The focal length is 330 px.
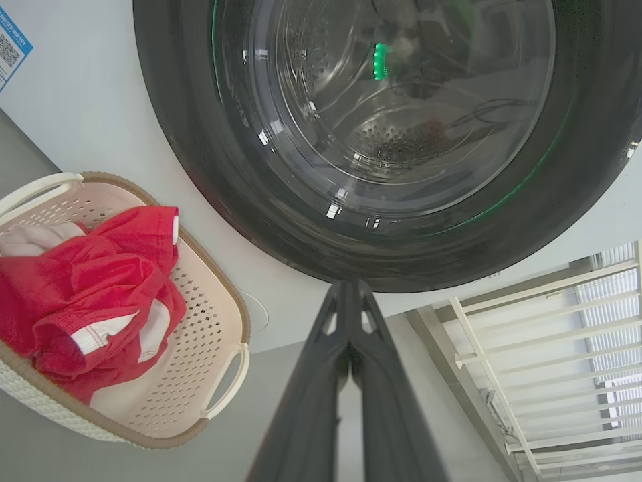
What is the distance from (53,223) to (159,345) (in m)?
0.192

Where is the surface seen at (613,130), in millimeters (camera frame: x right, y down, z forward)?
(271, -104, 269)

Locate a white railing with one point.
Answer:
(532,348)

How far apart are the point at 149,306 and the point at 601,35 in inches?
20.89

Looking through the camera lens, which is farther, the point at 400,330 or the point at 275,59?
the point at 400,330

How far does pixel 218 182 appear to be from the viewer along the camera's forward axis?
0.404 meters

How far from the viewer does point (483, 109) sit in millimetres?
343

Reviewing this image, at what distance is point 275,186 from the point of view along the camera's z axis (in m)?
0.404

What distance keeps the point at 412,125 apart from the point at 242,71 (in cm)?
19.8

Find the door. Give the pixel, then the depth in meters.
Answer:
[400, 133], 0.394 meters

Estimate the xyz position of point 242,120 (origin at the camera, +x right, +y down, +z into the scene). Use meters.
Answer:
(-0.084, -0.133, 0.376)

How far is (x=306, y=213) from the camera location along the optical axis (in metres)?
0.417

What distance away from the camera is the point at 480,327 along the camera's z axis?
1.780 metres

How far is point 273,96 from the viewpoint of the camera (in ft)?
1.298

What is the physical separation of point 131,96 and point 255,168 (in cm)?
17.2

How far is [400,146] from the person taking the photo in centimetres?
40.0

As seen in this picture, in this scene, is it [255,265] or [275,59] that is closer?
[275,59]

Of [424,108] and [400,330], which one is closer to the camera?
[424,108]

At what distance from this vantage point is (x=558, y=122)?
29.9 centimetres
